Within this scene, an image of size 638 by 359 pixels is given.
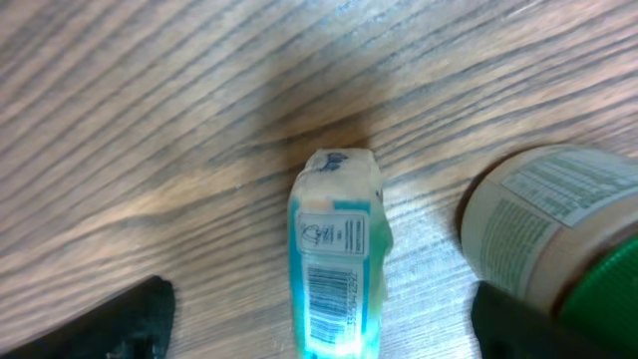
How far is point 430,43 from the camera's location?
0.116 metres

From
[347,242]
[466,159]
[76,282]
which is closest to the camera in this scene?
[347,242]

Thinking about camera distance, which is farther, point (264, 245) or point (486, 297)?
point (264, 245)

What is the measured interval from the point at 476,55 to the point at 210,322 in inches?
6.48

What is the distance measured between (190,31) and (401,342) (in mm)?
165

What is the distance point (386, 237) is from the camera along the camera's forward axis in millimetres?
86

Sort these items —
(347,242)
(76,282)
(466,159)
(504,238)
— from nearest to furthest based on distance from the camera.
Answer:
(347,242) < (504,238) < (466,159) < (76,282)

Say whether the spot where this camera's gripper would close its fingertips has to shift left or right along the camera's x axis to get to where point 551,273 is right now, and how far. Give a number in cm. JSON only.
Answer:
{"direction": "right", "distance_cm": 6.0}

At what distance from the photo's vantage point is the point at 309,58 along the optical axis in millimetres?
118

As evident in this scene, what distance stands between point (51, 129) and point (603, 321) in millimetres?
186

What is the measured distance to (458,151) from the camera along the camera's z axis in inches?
5.02

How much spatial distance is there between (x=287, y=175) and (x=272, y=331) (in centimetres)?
8.1

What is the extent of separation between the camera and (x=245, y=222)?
0.140 metres

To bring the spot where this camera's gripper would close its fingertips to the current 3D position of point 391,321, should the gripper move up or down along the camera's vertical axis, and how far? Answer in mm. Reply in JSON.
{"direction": "down", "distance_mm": 34}

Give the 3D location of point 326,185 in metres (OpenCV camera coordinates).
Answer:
(0.002, 0.001, 0.084)

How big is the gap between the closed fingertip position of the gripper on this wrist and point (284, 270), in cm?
5.5

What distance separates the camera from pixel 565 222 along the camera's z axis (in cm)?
8.5

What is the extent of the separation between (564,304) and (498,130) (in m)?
0.070

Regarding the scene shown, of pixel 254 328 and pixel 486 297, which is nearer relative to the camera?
pixel 486 297

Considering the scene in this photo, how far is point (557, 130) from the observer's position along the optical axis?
124 millimetres

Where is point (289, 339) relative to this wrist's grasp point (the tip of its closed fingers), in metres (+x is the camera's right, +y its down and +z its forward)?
(-0.014, 0.045, 0.065)

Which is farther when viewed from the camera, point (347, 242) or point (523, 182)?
point (523, 182)

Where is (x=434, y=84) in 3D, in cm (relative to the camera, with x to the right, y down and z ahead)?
(4.2, -3.6, 12.0)

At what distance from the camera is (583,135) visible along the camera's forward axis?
0.124 metres

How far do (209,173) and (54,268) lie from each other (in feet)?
0.305

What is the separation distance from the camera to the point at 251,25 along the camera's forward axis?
0.379 ft

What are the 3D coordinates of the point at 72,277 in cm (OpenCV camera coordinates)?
(-11.8, 4.6, 15.2)
